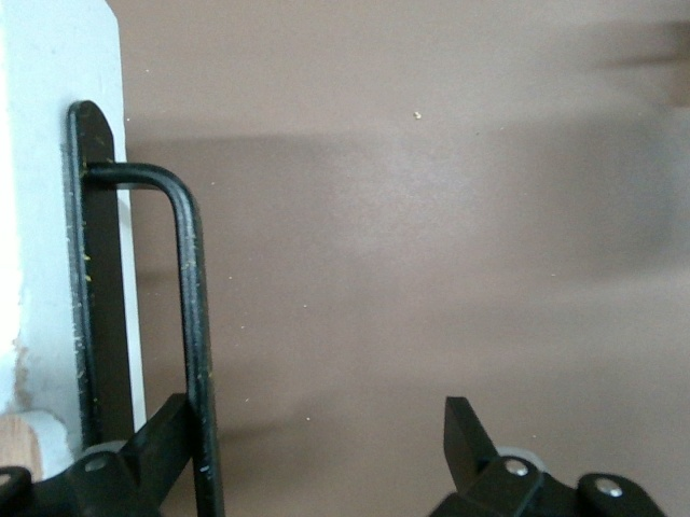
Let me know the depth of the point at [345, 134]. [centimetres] 31.1 centimeters
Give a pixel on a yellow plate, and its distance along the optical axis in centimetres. not in frame
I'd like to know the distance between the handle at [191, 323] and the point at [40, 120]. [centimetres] 7.9 centimeters
